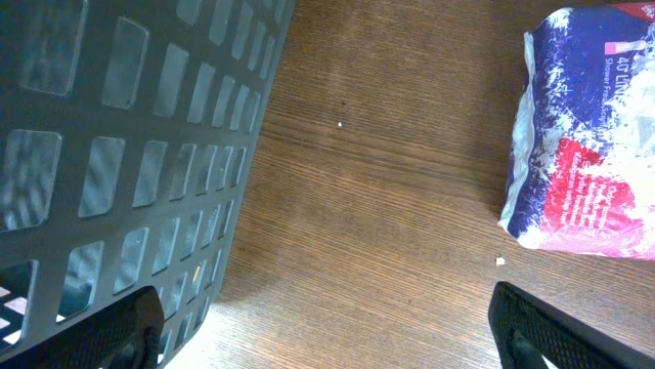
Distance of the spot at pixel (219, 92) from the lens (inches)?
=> It's roughly 6.7 inches from the lens.
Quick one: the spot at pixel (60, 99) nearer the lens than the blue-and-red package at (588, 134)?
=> yes
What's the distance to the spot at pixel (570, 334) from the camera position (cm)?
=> 6.7 centimeters, roughly.
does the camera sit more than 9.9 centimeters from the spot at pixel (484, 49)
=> yes
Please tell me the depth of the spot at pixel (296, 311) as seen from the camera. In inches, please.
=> It's 10.8 inches away.
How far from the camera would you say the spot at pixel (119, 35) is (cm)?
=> Depth: 10.0 centimeters.
